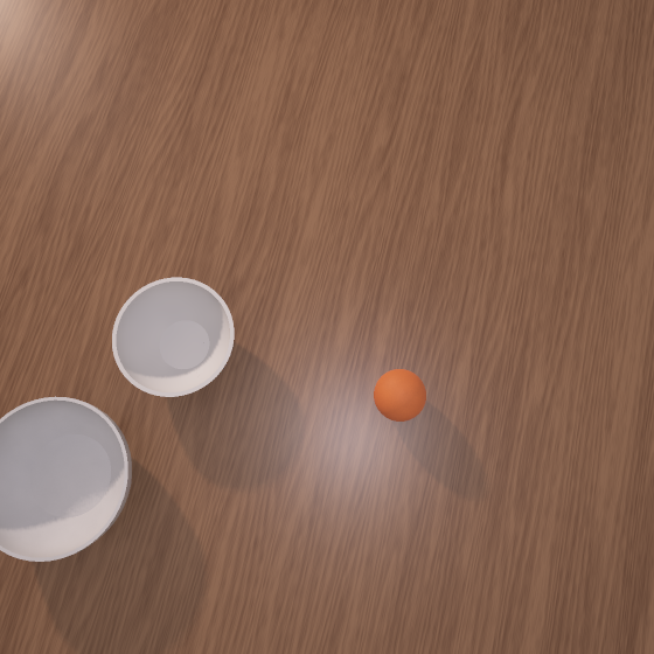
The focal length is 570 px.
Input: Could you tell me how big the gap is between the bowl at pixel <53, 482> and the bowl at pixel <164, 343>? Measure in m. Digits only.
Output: 0.029
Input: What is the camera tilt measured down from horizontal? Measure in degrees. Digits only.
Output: 77
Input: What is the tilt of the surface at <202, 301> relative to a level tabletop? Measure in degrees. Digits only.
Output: 56
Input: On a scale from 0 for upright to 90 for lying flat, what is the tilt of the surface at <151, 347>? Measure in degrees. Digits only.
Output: 45
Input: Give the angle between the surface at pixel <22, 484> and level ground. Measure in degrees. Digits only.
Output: 33
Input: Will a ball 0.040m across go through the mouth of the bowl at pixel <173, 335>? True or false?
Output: true
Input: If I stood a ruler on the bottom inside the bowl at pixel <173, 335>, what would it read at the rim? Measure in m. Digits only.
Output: 0.034
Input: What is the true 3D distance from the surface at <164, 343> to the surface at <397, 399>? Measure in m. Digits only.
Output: 0.193
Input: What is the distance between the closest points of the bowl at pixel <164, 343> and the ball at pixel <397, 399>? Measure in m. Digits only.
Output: 0.112
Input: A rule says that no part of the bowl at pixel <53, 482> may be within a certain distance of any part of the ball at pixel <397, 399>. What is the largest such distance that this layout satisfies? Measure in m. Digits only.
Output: 0.184
